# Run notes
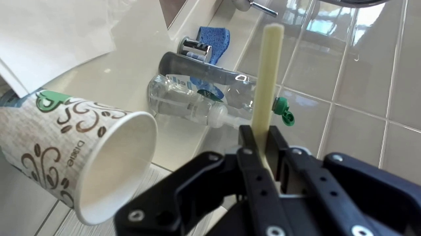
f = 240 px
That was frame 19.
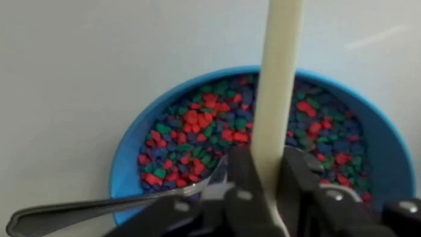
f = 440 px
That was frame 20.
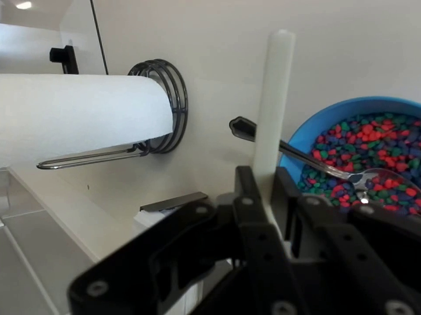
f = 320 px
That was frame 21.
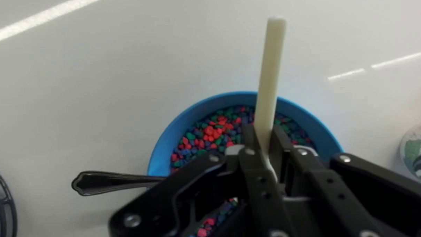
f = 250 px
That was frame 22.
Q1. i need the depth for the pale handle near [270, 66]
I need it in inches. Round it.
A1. 6 in

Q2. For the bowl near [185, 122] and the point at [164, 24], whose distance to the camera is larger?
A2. The point at [164, 24]

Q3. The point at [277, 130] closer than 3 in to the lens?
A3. Nope

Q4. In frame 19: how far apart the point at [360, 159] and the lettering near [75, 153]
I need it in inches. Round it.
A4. 18 in

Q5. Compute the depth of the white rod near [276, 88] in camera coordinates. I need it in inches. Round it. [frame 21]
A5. 6 in

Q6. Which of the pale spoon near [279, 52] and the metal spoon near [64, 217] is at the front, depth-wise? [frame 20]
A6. The pale spoon

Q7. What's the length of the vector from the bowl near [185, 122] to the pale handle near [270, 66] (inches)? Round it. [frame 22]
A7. 4 in

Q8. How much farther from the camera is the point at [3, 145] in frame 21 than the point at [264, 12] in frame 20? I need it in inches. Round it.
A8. 3 in

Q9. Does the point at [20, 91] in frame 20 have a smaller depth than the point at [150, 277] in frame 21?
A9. Nope

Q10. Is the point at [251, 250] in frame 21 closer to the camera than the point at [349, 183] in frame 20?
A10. Yep

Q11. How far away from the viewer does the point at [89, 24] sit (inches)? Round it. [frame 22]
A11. 12 in

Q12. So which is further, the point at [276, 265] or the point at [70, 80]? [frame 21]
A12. The point at [70, 80]

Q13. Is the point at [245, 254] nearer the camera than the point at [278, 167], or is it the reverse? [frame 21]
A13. The point at [245, 254]

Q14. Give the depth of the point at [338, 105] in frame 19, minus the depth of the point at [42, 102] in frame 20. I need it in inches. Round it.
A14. 6 in

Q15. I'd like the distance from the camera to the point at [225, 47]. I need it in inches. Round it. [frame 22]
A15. 11 in

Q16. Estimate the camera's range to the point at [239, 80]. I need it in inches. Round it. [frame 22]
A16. 11 in

